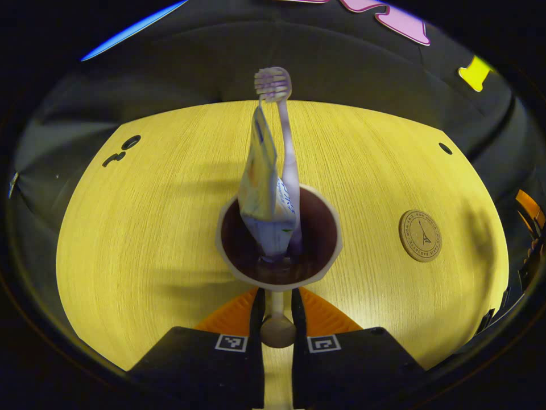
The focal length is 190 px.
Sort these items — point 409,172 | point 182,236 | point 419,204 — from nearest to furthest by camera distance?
point 182,236 → point 419,204 → point 409,172

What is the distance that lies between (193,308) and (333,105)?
517mm

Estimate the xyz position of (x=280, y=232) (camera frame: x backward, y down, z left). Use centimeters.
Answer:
(-9.9, 1.7, -0.4)

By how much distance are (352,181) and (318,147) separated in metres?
0.088

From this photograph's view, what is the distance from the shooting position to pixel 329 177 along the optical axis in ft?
0.822

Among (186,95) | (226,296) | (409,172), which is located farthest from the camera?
(186,95)

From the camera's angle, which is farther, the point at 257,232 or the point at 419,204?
the point at 419,204

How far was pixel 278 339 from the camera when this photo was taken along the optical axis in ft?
0.256

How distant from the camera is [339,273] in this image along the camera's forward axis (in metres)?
0.182

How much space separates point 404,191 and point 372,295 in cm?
19.1

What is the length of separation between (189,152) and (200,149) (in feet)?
0.066

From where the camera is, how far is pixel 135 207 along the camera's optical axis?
8.74 inches

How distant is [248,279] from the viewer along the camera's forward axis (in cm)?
8.9

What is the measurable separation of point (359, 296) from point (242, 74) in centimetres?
47.1

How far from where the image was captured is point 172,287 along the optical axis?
0.169 metres

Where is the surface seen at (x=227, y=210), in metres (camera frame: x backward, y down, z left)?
(-0.110, 0.004, 0.028)

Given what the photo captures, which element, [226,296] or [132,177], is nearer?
[226,296]

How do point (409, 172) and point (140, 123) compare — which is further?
point (140, 123)

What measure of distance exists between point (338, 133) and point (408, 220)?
217 mm

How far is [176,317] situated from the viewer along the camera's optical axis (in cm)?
14.9

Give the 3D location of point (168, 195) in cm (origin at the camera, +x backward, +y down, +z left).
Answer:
(-23.4, -1.6, 15.3)

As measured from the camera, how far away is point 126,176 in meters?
0.254

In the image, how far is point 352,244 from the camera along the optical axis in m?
0.200
